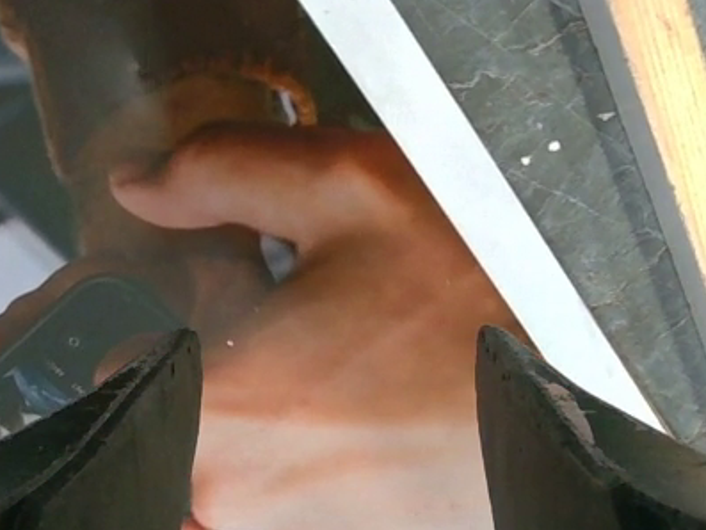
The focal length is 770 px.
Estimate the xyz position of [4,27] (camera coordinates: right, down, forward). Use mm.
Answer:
(-76, -52, 164)

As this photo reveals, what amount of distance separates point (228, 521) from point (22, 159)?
116mm

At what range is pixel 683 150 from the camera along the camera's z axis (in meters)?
0.183

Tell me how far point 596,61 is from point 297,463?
0.130 metres

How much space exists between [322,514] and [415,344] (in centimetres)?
6.1

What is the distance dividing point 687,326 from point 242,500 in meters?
0.131

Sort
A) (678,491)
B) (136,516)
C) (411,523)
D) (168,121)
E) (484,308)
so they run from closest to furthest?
(678,491) → (136,516) → (168,121) → (484,308) → (411,523)

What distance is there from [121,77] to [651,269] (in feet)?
0.454

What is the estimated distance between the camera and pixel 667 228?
0.193 metres

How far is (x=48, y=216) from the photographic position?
183 mm

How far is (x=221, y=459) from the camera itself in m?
0.213

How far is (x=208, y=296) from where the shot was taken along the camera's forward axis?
0.193m

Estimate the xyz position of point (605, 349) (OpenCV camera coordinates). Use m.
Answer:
(0.066, 0.022, 0.202)

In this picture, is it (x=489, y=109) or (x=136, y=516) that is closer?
(x=136, y=516)

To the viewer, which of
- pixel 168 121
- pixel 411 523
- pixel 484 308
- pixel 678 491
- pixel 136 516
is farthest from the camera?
pixel 411 523

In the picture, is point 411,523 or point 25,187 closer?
point 25,187

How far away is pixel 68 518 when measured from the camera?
77mm

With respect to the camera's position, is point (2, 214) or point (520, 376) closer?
point (520, 376)

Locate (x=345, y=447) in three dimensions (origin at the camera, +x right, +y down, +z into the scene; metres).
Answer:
(-0.002, 0.050, 0.213)

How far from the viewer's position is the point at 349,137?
177 mm

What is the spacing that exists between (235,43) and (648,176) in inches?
4.06

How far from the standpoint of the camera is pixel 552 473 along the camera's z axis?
9.4cm

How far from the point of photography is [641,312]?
203 millimetres
